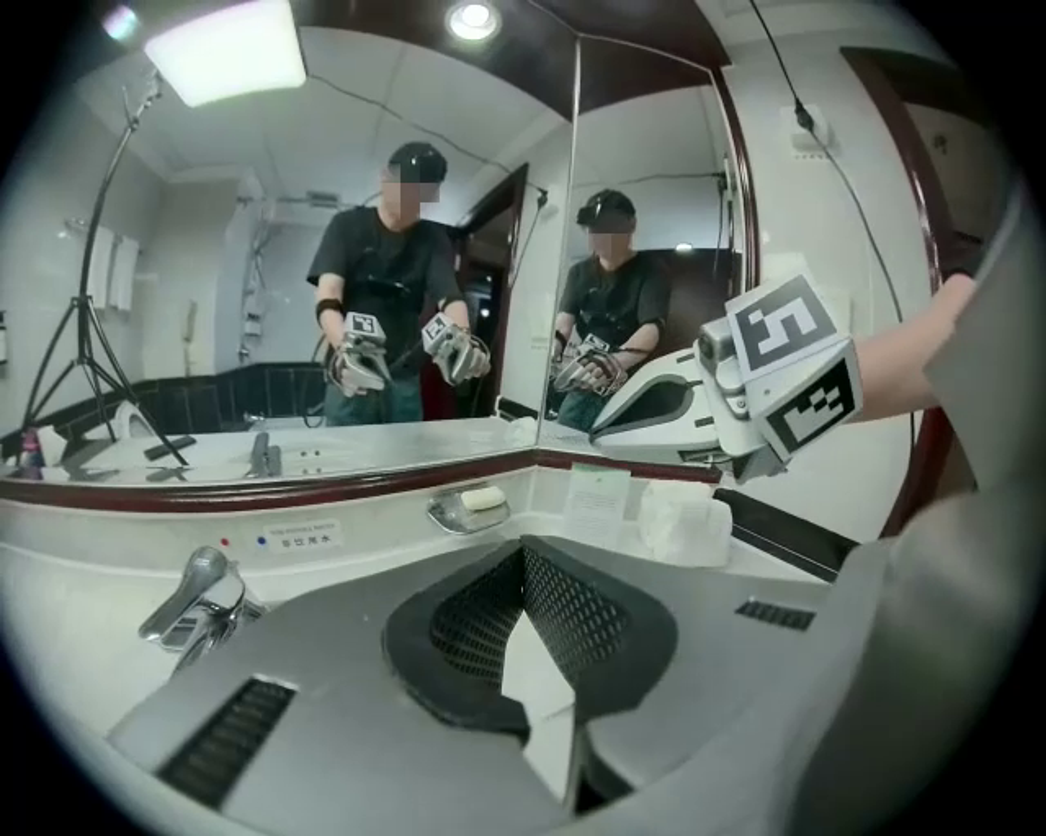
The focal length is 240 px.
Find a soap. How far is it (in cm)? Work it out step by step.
Location: (486, 500)
Endpoints: (463, 502), (505, 496)
Size in pixels = √((505 - 463)² + (502 - 496)²) = 42 px
Real size ≈ 6.1 cm
Depth = focal length × real size / size in pixels = 240 × 6.1 / 42 = 34.9 cm
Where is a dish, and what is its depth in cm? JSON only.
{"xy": [451, 520], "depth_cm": 29.3}
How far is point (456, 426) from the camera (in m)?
0.893
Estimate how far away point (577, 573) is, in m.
0.072
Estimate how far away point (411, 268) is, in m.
0.752
